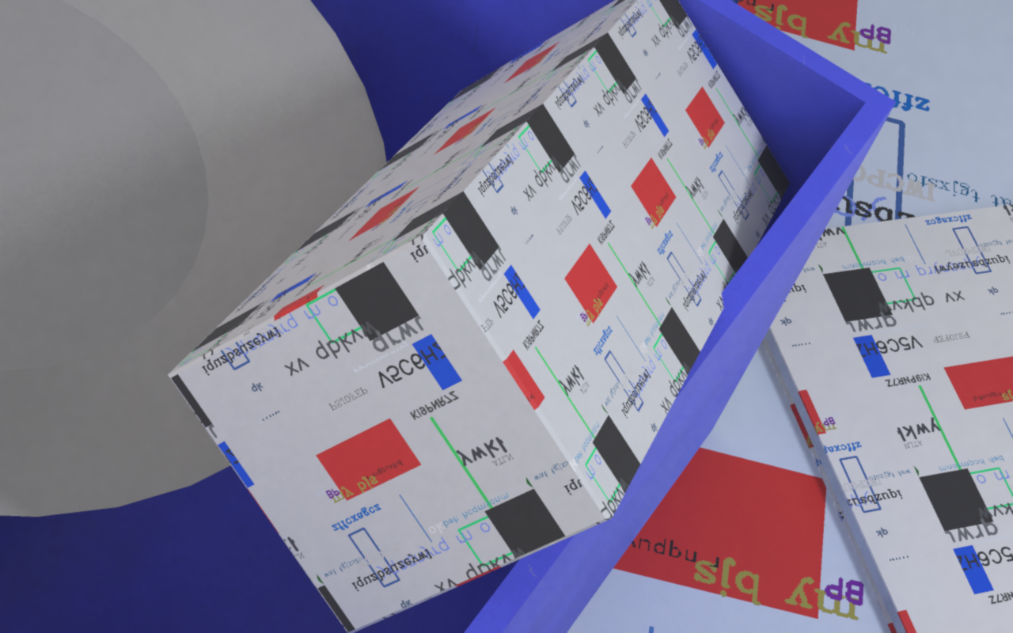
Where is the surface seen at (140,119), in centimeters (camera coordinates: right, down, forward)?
(-10.0, -5.4, 57.1)

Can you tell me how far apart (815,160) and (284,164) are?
15.0cm

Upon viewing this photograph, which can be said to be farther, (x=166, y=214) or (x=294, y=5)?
(x=294, y=5)

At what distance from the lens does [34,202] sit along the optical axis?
54.3cm

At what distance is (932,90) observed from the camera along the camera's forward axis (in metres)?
0.83

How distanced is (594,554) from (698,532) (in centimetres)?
12.9

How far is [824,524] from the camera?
69.6cm

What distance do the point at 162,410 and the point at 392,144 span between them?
7.90 inches

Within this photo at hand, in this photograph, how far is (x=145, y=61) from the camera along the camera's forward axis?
582mm

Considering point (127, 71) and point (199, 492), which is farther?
point (199, 492)

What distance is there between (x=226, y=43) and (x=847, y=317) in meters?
0.26

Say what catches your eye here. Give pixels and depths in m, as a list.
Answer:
- box (493, 315): 0.421 m

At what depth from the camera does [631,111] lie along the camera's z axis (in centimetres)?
52.2

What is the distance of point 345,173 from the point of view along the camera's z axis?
1.879 feet

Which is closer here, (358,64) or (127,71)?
(127,71)

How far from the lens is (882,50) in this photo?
0.83 m

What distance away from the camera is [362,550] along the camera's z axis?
17.61 inches

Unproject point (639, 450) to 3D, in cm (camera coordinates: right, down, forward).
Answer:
(2.8, 2.9, 44.8)
